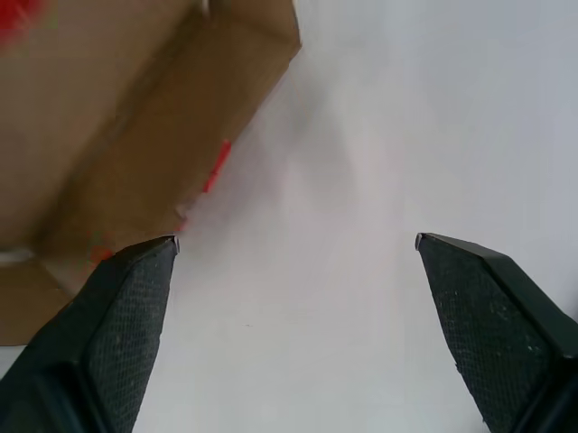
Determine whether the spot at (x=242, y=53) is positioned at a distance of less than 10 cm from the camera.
No

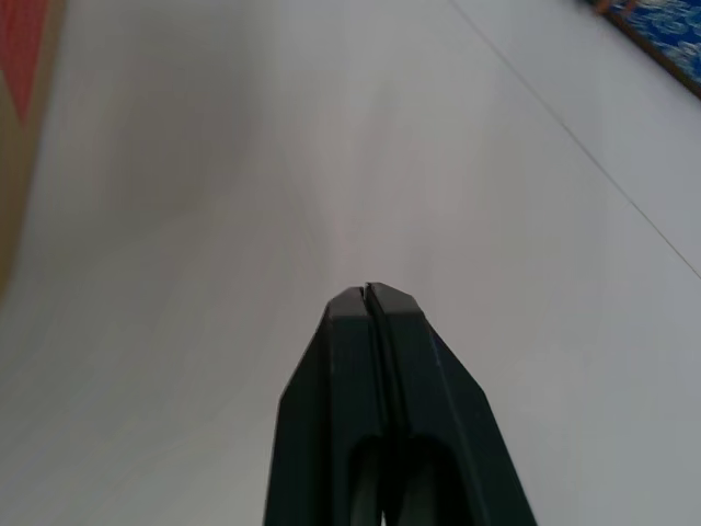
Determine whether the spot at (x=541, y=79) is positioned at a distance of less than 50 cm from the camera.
Yes

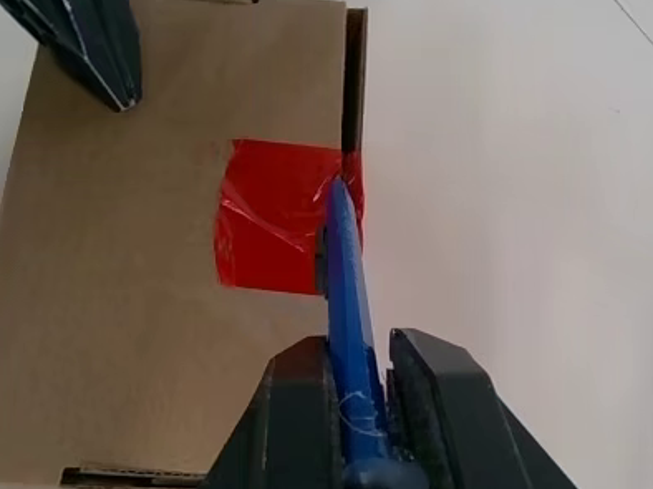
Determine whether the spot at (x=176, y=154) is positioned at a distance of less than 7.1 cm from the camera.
No

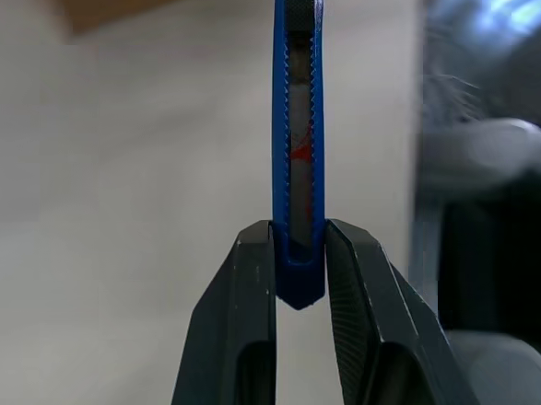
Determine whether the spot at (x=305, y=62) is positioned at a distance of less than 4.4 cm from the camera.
No

